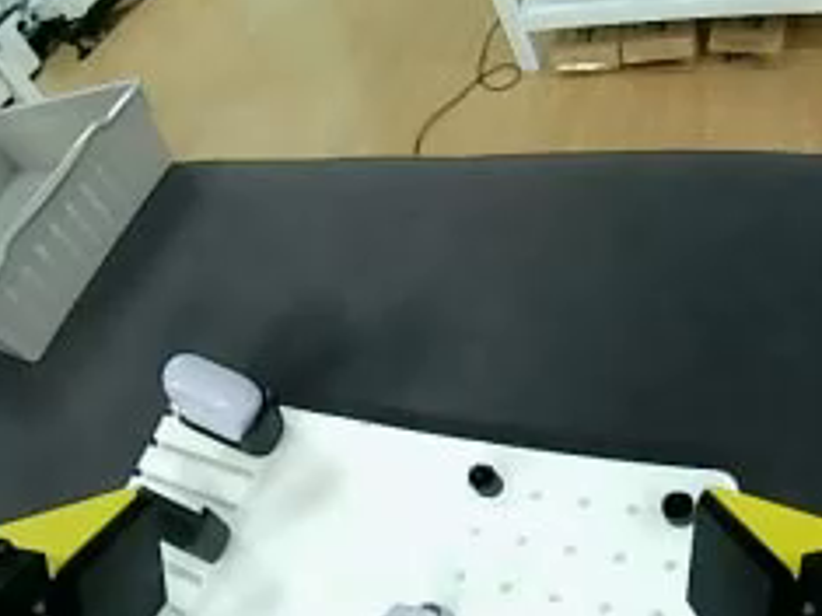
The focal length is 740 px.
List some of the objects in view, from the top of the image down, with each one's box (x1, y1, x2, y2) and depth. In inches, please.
- cardboard box: [707, 18, 787, 56]; 62.0 in
- cardboard box: [619, 21, 700, 66]; 65.9 in

